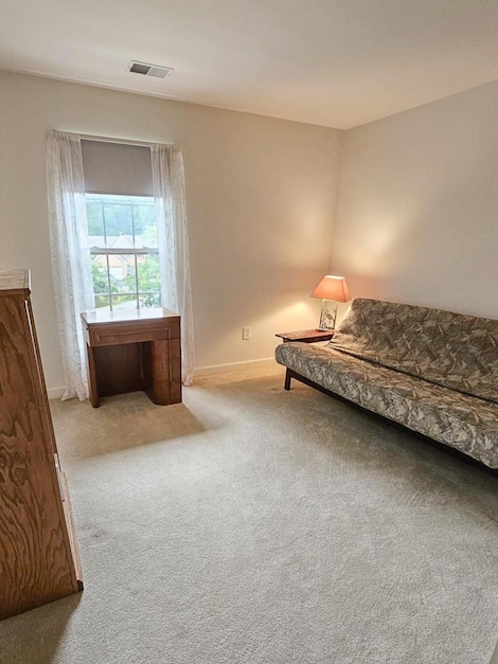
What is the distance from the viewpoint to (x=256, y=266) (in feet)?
12.9

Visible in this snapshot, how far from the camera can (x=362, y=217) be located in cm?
398

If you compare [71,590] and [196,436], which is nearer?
[71,590]

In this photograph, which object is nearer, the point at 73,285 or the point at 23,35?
the point at 23,35

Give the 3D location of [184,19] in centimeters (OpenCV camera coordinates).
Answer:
(-35, -161, 209)

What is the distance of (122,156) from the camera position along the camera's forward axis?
10.1 ft

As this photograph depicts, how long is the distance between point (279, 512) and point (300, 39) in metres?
2.63

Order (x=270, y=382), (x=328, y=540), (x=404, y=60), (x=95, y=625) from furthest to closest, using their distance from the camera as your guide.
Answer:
(x=270, y=382) → (x=404, y=60) → (x=328, y=540) → (x=95, y=625)

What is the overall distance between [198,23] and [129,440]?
2.49 metres

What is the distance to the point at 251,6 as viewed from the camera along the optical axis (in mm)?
2003

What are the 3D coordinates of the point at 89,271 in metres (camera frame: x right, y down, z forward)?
(-1.32, -0.48, 3.04)

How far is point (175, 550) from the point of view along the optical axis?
1570mm

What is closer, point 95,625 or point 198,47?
point 95,625

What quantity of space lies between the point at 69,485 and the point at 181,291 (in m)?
1.96

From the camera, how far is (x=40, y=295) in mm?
2936

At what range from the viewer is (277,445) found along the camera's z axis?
8.32 feet

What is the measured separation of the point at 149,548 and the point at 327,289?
2.95 metres

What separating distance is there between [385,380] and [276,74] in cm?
226

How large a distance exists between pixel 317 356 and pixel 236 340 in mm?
1085

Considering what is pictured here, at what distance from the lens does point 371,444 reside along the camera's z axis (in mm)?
2627

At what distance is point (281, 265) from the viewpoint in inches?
162

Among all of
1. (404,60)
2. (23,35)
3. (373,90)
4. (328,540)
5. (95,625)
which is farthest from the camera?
(373,90)

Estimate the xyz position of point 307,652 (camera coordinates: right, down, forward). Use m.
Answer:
(0.20, 1.10, 1.19)
